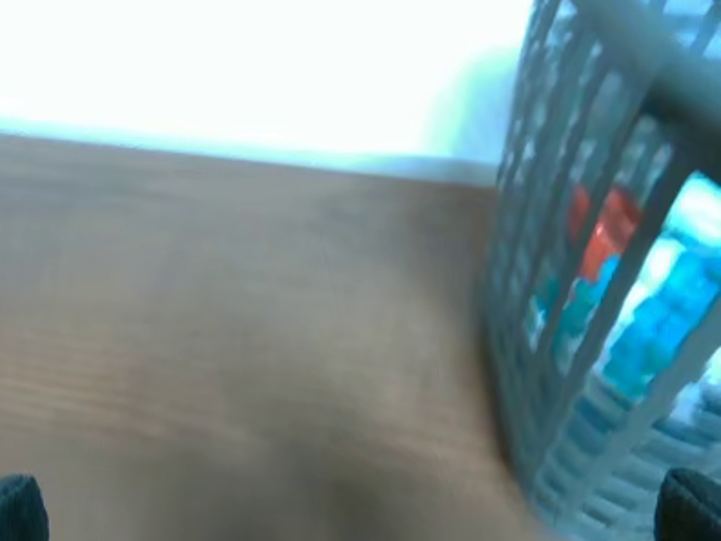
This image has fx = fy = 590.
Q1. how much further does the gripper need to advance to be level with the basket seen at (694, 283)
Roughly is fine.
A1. 4 in.

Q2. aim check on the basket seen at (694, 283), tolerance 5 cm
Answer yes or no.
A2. no

